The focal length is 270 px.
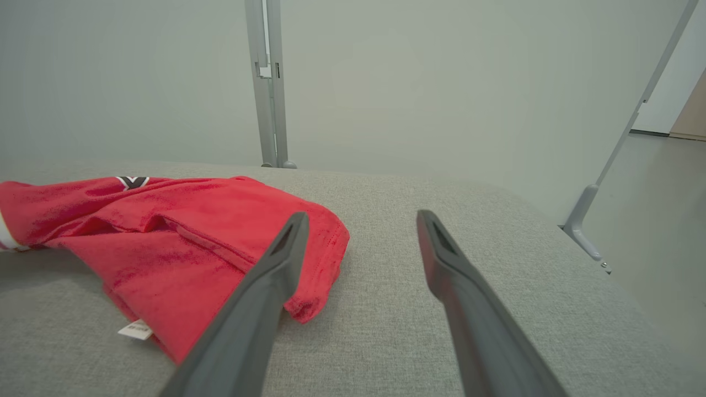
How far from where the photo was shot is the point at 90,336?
0.630ft

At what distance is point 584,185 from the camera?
83.5 centimetres

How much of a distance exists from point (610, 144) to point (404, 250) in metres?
0.86

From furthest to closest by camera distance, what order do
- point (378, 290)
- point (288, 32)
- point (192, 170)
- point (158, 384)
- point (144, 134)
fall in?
point (144, 134)
point (288, 32)
point (192, 170)
point (378, 290)
point (158, 384)

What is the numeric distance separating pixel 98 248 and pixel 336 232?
0.19 metres

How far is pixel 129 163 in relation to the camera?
1.483 ft

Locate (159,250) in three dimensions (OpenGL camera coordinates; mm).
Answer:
(-147, -40, -206)

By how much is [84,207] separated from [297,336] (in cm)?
21.2

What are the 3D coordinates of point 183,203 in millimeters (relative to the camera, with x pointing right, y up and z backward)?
(-148, -5, -237)

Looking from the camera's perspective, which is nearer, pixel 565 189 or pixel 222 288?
pixel 222 288

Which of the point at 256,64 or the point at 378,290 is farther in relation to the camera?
the point at 256,64

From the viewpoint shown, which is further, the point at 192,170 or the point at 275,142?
the point at 275,142

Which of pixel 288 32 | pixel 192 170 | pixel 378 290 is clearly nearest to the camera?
pixel 378 290

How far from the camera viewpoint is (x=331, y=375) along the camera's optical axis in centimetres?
18.8

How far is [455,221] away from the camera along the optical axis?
1.174 ft

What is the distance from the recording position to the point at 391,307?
235 millimetres

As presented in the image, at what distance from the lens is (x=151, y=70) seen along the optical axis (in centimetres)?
67.3

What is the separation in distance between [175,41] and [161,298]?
704 mm

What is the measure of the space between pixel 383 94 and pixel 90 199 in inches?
25.00

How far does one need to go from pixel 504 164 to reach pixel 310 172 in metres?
0.62

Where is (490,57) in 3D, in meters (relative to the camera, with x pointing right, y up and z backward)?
(0.341, 0.348, -0.665)

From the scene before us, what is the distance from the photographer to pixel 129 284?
192 mm

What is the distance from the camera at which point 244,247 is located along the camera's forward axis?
20.2 cm
